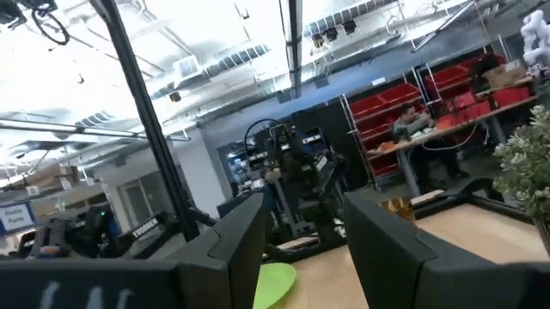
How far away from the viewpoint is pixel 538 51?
8.466 feet

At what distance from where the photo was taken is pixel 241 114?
15.194 ft

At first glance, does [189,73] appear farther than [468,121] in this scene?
Yes

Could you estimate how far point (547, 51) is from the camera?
254.6 cm

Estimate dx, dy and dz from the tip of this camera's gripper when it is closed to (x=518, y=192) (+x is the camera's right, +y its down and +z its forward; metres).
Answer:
(0.252, 0.022, 0.185)

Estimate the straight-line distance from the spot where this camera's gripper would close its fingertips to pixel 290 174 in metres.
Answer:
0.603

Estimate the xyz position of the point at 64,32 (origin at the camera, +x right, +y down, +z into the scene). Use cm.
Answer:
(-206.1, -121.1, 268.8)

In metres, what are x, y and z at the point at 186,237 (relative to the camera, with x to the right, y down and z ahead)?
(-0.243, 0.227, 0.763)

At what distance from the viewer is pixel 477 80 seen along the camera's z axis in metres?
3.240

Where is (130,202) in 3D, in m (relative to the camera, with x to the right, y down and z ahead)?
(-2.420, 0.797, 4.608)

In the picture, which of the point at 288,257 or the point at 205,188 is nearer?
the point at 288,257

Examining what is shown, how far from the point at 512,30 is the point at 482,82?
113.7cm

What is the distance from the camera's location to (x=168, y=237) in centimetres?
92.2

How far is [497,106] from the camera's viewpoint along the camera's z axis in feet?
8.886

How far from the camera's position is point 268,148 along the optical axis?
65.7 centimetres

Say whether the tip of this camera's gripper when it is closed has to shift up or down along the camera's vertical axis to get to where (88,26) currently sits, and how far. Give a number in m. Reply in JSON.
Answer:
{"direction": "up", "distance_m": 1.335}

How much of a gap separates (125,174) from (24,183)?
1.292 metres

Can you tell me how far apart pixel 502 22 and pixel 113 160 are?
20.169ft

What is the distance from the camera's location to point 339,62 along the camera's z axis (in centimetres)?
405.5

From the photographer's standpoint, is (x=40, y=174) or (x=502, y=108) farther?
(x=40, y=174)

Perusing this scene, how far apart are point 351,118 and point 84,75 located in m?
3.432

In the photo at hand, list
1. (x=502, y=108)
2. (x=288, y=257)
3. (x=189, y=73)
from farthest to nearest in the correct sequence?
(x=189, y=73) → (x=502, y=108) → (x=288, y=257)

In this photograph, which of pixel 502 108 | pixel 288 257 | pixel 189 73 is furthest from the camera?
pixel 189 73

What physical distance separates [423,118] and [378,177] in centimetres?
94.2

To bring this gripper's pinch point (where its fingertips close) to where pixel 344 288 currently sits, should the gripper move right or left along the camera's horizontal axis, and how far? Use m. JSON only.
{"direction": "right", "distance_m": 0.120}

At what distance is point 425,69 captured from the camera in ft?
11.955

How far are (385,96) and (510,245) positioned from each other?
11.623 feet
